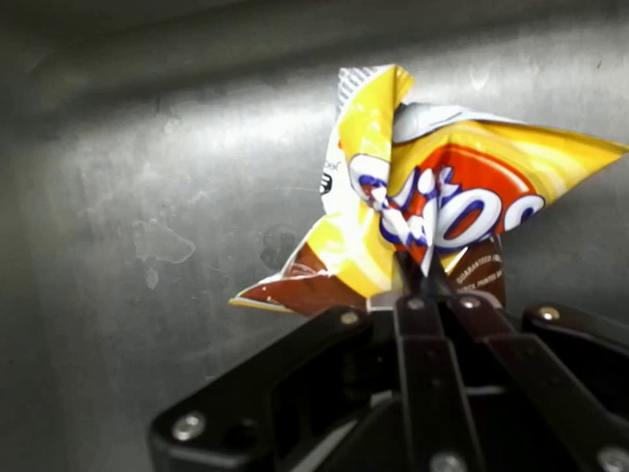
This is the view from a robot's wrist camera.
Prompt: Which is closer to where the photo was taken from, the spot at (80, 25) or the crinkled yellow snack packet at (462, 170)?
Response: crinkled yellow snack packet at (462, 170)

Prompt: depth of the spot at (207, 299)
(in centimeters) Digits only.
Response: 26.0

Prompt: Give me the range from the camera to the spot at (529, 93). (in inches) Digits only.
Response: 8.6

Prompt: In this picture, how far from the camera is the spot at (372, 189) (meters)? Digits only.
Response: 0.152

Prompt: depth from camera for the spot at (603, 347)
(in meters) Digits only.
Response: 0.105

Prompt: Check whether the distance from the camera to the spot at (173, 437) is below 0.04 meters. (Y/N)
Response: N

